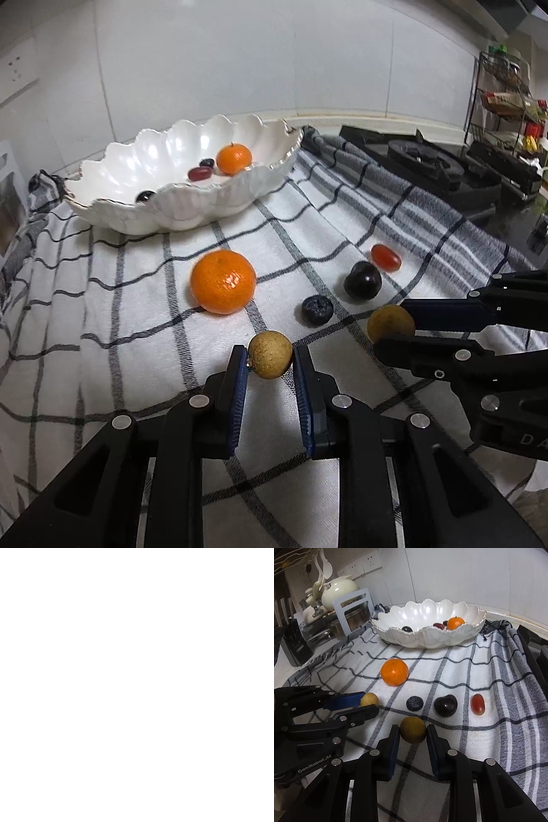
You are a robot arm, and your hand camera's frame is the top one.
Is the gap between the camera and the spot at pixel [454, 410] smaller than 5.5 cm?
no

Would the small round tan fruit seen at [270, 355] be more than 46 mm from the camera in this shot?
yes

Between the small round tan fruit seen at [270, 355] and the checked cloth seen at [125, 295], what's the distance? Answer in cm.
14.5 cm

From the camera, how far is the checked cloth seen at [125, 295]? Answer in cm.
18.8 cm

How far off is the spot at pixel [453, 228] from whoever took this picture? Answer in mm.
213 mm

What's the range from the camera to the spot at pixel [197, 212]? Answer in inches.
7.9 in

